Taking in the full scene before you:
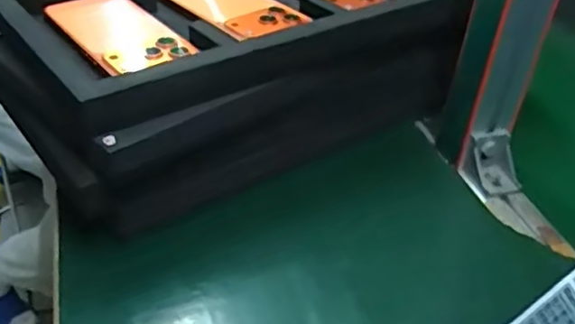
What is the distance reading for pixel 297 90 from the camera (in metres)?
0.515

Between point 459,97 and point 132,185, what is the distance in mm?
297

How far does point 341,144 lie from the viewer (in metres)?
0.599

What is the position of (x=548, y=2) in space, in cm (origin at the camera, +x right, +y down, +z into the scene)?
(20.4, -12.6, 50.9)

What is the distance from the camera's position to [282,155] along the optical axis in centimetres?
55.4

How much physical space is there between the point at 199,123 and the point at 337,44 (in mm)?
141

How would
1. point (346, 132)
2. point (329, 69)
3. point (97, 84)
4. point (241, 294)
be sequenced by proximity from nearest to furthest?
point (97, 84)
point (241, 294)
point (329, 69)
point (346, 132)

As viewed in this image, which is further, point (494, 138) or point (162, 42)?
point (494, 138)

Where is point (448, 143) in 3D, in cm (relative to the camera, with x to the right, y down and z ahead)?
(14.5, -1.7, 58.9)

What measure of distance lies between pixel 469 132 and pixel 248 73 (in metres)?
0.208

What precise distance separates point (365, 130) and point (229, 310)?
240 mm

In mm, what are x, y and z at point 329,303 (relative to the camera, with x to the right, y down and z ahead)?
(29, 100, 458)

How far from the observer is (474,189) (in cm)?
56.8

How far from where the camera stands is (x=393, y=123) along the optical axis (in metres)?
0.626

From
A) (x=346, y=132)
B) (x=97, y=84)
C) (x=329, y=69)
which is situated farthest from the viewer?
(x=346, y=132)

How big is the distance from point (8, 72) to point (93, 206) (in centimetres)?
14.6

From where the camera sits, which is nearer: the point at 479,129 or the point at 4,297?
the point at 479,129

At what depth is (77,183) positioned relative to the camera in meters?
0.439

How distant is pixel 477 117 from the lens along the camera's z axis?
552 mm

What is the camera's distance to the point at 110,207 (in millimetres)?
452

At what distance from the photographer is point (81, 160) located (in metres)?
0.430

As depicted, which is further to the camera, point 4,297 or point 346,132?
point 4,297

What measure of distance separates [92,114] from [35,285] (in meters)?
0.897
